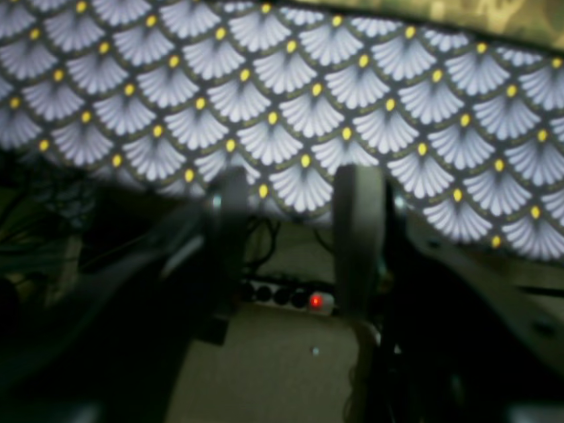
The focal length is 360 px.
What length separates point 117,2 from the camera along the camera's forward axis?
20.0cm

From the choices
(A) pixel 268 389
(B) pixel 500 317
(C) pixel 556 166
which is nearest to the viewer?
(B) pixel 500 317

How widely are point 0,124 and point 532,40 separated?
0.282 m

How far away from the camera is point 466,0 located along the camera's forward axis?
0.604 ft

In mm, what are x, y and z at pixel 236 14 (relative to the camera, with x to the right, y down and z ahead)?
(-24, -106, 196)

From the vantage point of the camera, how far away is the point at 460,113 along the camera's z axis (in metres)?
0.182

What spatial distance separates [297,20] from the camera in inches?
7.59

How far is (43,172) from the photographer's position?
0.199 m

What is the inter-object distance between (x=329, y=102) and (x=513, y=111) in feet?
0.310

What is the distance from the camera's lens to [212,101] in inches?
7.59

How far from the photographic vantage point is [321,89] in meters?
0.189

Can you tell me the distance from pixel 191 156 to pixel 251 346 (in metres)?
0.820

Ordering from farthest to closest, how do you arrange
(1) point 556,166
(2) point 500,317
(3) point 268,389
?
1. (3) point 268,389
2. (1) point 556,166
3. (2) point 500,317

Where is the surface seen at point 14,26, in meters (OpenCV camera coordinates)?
(-0.146, -0.101, 0.201)

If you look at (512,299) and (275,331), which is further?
(275,331)

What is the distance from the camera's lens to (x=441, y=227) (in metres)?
0.177

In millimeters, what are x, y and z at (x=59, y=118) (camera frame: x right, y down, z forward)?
(-118, -49, 195)

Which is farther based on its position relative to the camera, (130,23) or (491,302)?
(130,23)

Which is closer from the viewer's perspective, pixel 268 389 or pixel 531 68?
pixel 531 68

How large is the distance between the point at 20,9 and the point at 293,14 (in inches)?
5.94

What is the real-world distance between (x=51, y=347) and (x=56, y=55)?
19.9 cm

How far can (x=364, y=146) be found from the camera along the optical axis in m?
0.184

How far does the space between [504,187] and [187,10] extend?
0.627 ft
